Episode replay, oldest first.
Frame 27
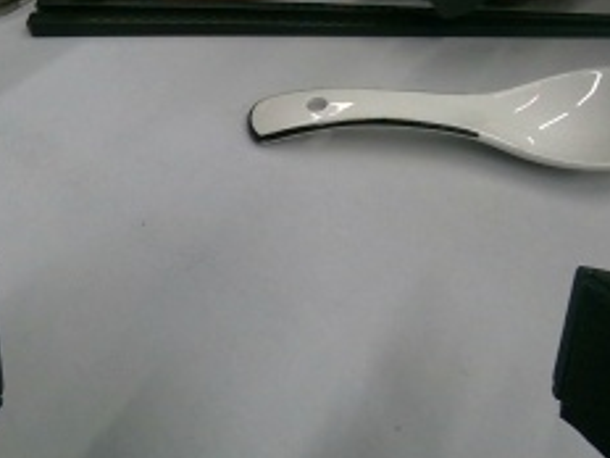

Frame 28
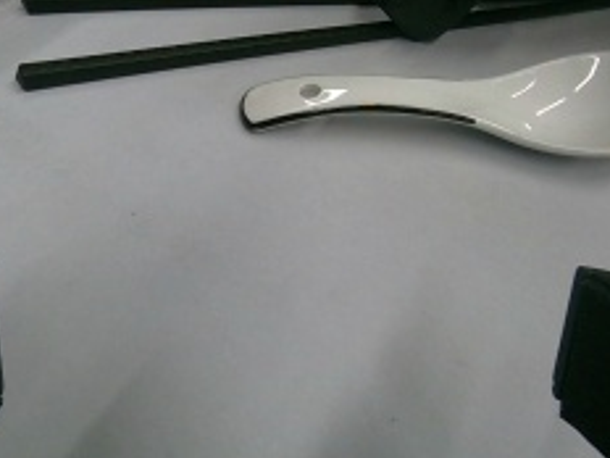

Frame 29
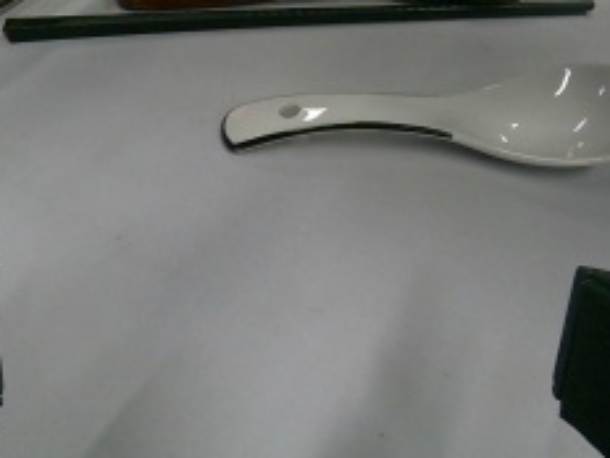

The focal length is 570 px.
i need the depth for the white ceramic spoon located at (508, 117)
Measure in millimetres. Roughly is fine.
about 193 mm
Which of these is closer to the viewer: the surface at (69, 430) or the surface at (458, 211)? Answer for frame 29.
the surface at (69, 430)
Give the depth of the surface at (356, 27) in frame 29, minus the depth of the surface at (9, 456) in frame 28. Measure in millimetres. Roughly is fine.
123 mm
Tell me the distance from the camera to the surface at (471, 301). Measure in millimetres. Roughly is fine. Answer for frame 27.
about 158 mm
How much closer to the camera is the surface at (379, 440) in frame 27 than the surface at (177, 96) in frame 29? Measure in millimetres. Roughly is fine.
55 mm
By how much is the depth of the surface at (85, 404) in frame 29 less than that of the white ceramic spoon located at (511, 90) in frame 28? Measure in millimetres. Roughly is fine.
73 mm
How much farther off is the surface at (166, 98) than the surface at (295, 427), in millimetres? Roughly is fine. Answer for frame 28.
about 50 mm
